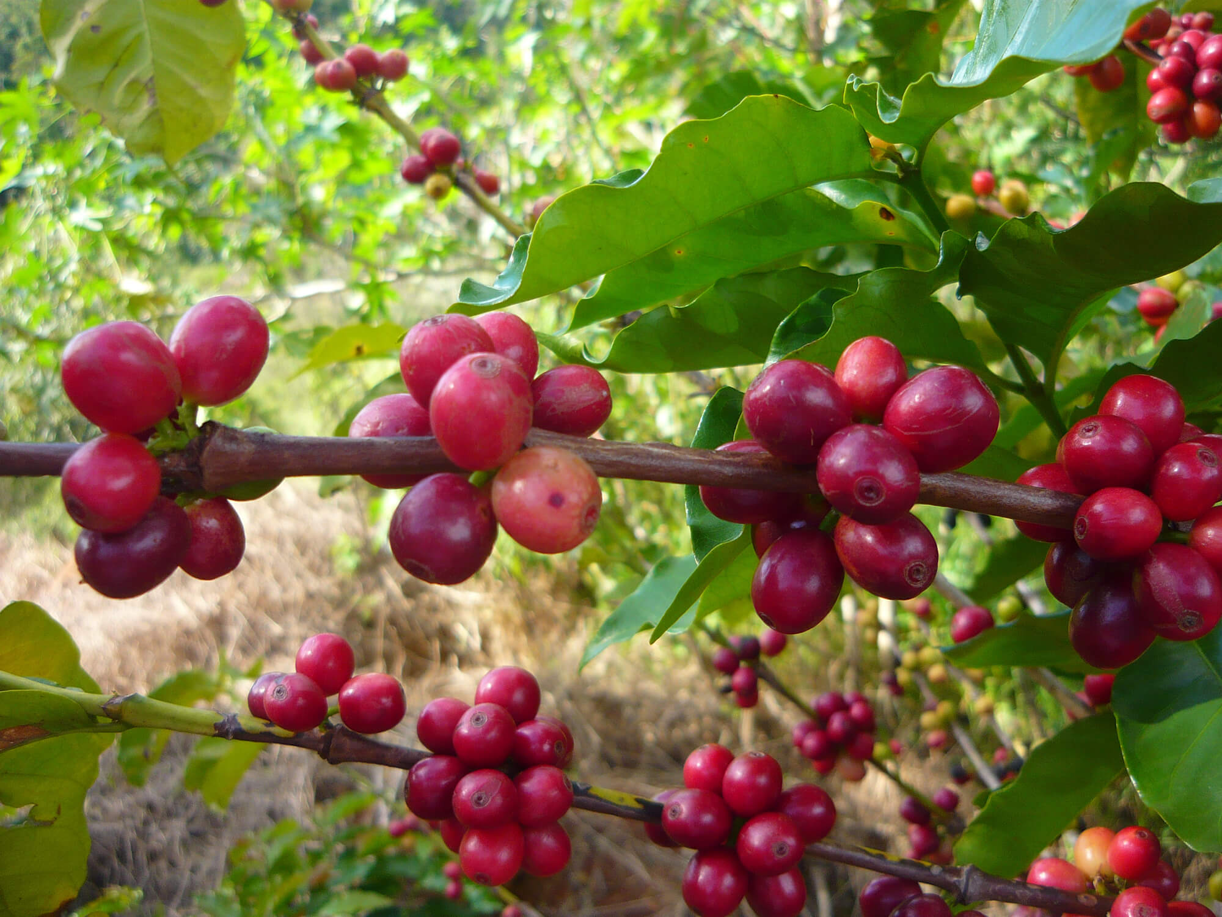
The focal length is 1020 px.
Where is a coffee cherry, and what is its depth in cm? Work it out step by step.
Location: (120, 376)
Endpoints: (63, 348), (176, 405)
Apparent size = sqrt((176 - 63)^2 + (405 - 348)^2) = 127 px
True size: about 1.5 cm
Distance from the camera = focal length * true size / apparent size = 1020 * 1.5 / 127 = 12.0 cm
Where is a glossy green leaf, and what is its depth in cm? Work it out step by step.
Location: (677, 194)
Endpoints: (457, 304), (849, 117)
Apparent size = sqrt((849 - 457)^2 + (304 - 117)^2) = 434 px
True size: about 7.5 cm
Distance from the camera = focal length * true size / apparent size = 1020 * 7.5 / 434 = 17.6 cm
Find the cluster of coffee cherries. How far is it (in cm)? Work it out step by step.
Location: (123, 460)
Endpoints: (126, 596), (192, 305)
Apparent size = sqrt((192 - 126)^2 + (596 - 305)^2) = 298 px
True size: about 3.6 cm
Distance from the camera = focal length * true size / apparent size = 1020 * 3.6 / 298 = 12.3 cm
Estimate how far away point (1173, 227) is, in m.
0.155
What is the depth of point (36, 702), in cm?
15.5
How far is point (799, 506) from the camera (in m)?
0.151
